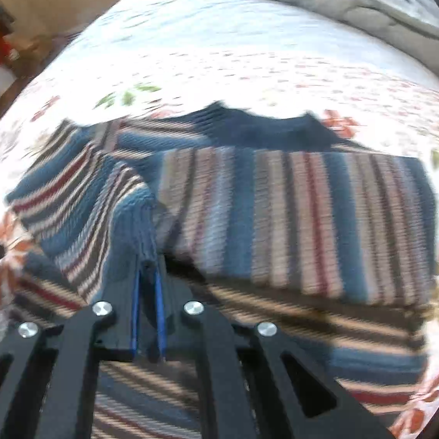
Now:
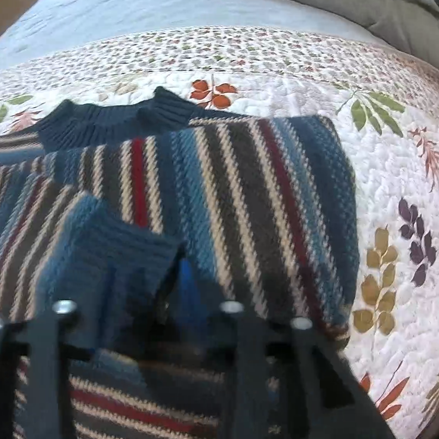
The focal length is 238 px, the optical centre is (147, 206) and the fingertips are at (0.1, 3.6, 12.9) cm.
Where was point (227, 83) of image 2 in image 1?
[348, 116]
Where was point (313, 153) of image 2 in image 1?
[418, 186]
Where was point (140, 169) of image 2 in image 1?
[311, 178]
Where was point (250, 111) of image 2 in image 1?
[368, 144]
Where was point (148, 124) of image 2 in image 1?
[306, 140]
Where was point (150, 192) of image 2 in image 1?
[320, 197]
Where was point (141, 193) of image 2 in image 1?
[313, 197]
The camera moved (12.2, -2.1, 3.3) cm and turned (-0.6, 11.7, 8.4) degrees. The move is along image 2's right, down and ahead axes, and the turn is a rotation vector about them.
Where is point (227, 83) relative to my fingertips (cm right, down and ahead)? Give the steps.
Same point in image 1: (348, 116)
Lens distortion: too large to triangulate
Estimated depth: about 25.2 cm
Right of the camera: about 9.8 cm
Down from the camera: about -15.0 cm
From the fingertips = (right, down, depth) - fingertips = (9.8, -15.0, 25.2) - (0.1, 3.6, 12.9) = (9.7, -18.6, 12.3) cm
Between the fingers? no
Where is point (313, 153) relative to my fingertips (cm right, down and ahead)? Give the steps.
Same point in image 1: (418, 186)
Lens distortion: too large to triangulate
Estimated depth: about 14.0 cm
Right of the camera: about 12.2 cm
Down from the camera: about -3.9 cm
From the fingertips = (right, down, depth) - fingertips = (12.2, -3.9, 14.0) - (0.1, 3.6, 12.9) = (12.1, -7.5, 1.1) cm
Between the fingers? no
